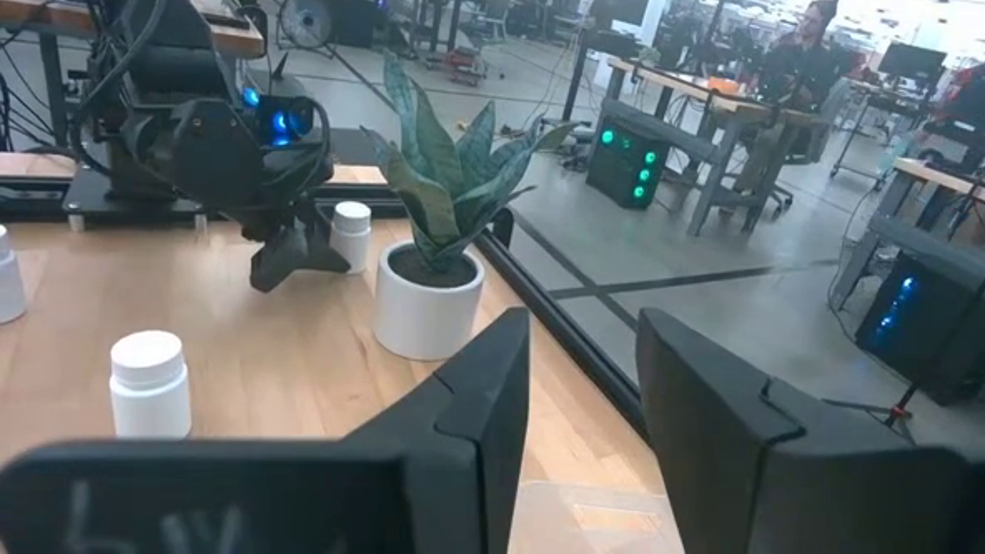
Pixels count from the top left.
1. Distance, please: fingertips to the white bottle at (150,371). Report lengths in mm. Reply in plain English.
The white bottle at (150,371) is located 317 mm from the end effector's fingertips.
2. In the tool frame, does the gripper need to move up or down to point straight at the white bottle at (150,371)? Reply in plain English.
In the gripper's own frame, pointing straight at the white bottle at (150,371) requires the gripper to move down.
